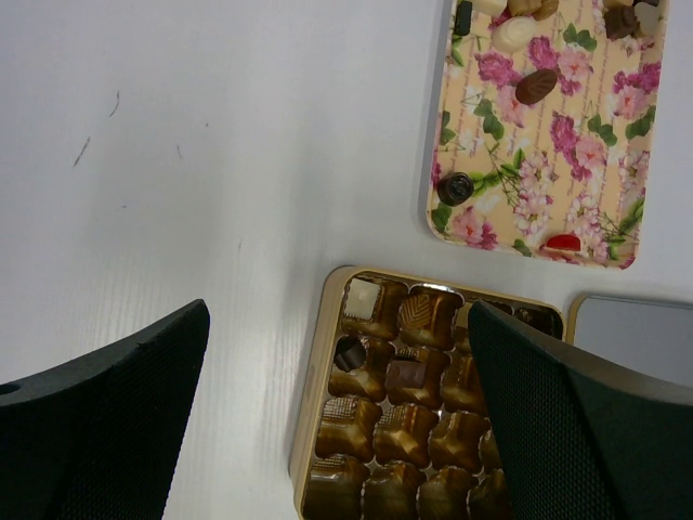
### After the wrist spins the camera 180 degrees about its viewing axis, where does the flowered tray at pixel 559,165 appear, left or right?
Left.

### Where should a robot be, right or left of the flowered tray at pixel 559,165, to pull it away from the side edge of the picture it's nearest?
Left.

